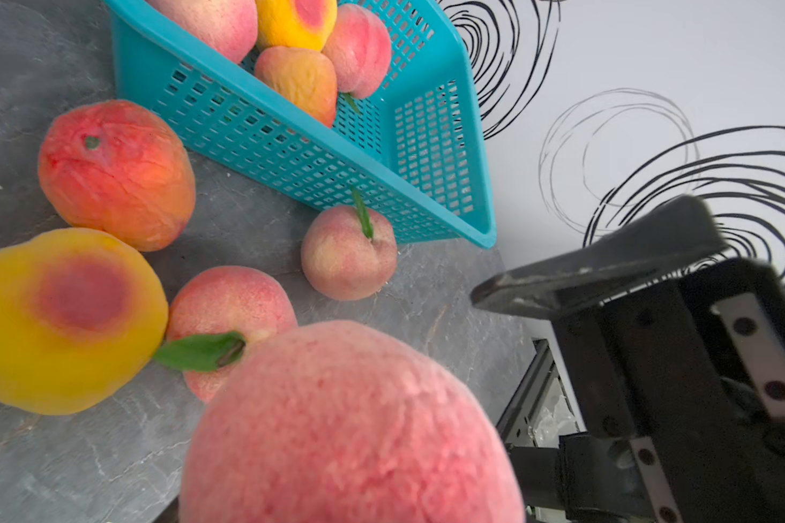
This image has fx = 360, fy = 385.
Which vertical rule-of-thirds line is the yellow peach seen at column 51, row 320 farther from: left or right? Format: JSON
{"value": "right"}
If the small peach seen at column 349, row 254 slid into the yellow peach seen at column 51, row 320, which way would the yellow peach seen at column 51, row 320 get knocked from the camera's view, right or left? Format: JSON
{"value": "left"}
